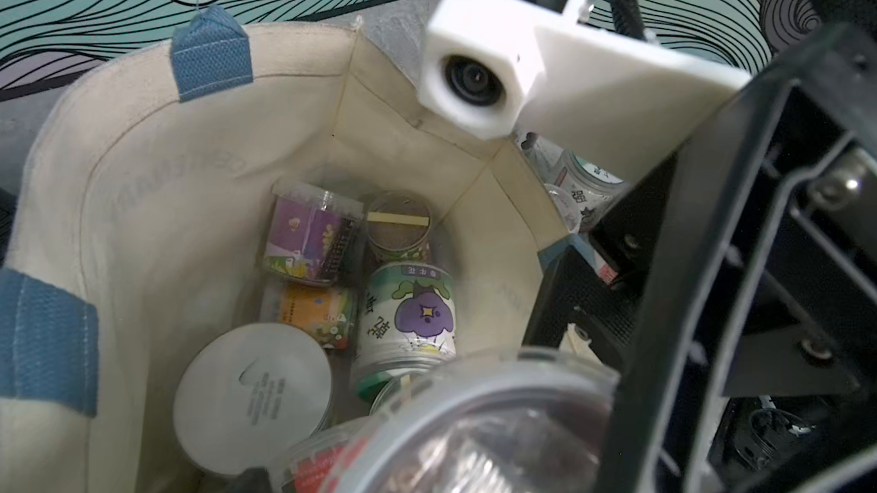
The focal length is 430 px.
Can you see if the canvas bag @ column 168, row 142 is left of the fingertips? Yep.
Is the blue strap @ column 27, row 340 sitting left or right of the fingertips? left
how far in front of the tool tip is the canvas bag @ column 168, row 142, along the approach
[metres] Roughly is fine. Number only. 0.16
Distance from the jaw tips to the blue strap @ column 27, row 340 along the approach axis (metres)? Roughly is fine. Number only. 0.04
